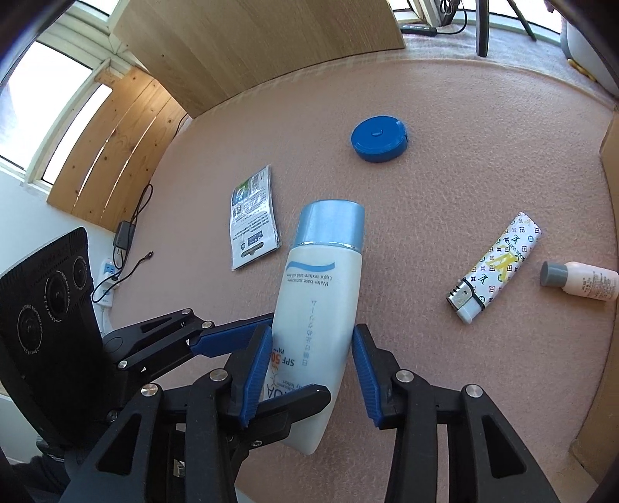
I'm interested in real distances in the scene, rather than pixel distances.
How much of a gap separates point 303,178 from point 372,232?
9.4 centimetres

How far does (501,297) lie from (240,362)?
14.8cm

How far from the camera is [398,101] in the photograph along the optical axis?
18.6 cm

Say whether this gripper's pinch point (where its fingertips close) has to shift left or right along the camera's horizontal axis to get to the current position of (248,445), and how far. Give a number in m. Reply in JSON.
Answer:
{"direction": "left", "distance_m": 0.026}

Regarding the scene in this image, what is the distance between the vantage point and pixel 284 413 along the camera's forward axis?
0.084 metres

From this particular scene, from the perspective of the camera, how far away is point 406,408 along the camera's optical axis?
0.064 m

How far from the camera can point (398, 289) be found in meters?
0.147

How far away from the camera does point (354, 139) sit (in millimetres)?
183

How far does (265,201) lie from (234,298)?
0.097 m

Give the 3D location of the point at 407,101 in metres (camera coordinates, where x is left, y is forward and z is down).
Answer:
(-0.097, 0.181, -0.168)

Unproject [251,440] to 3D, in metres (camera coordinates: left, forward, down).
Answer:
(0.023, 0.074, 0.067)

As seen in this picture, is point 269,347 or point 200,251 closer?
point 269,347

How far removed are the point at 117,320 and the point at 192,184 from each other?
351 mm

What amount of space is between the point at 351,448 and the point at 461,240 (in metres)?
0.159

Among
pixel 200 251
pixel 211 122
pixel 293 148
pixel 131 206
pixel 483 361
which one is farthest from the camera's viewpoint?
pixel 131 206

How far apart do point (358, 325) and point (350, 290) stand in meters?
0.020

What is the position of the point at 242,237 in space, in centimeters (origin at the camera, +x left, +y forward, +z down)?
(6.6, 22.5, -3.0)

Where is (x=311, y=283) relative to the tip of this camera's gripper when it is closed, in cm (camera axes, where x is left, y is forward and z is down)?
(0.1, -1.4, -2.9)

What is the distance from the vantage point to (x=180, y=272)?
283 mm

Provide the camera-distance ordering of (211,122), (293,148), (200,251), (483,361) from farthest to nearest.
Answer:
(211,122), (200,251), (293,148), (483,361)

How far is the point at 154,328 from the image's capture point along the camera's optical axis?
13.1 centimetres

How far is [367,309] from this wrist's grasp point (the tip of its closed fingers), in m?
0.045

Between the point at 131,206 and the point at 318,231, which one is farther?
the point at 131,206

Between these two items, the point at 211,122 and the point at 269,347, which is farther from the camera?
the point at 211,122

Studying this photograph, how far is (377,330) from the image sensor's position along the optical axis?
5.78 inches

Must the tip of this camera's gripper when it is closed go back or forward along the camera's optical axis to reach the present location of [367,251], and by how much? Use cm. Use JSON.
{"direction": "forward", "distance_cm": 3.6}

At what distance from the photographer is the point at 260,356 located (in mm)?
95
